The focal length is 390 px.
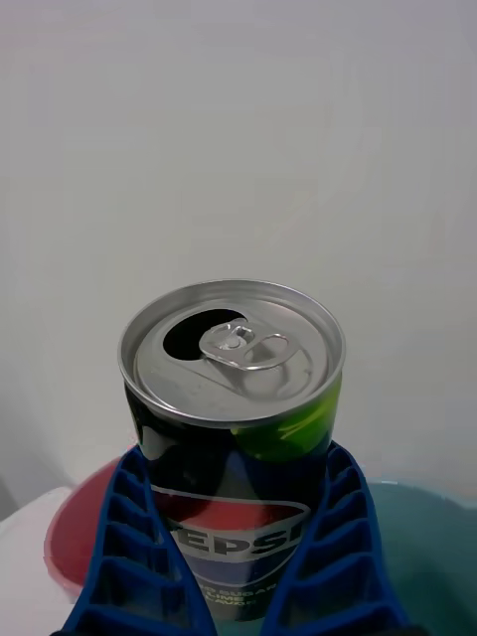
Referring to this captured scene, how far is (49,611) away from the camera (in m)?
0.479

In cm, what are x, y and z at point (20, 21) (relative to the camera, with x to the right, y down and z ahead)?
(-19.0, -26.6, 34.4)

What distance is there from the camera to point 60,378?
54.4 cm

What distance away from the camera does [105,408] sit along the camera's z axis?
49.2cm

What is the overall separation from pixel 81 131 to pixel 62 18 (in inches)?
3.29

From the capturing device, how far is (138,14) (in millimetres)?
271

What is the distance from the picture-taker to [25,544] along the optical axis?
0.610 meters

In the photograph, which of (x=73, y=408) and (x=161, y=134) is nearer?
(x=161, y=134)

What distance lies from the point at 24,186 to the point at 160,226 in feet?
0.699

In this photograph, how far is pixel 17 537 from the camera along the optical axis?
2.066 ft

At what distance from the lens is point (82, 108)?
0.332 meters

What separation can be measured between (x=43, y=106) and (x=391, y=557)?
46.7cm

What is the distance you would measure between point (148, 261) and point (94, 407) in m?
0.257

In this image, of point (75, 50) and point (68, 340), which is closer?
point (75, 50)

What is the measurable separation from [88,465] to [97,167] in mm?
443

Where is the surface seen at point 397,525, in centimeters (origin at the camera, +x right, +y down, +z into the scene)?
(10.2, 12.8, 24.2)

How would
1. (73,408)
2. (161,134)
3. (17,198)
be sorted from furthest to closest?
1. (73,408)
2. (17,198)
3. (161,134)

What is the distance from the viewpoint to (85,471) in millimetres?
597

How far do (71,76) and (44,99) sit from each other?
0.048 m

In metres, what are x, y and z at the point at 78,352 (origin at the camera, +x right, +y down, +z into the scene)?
(-0.194, 0.039, 0.485)

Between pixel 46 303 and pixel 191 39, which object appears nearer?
pixel 191 39

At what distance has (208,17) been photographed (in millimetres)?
240

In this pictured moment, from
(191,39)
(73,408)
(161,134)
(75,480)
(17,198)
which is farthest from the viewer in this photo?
(75,480)
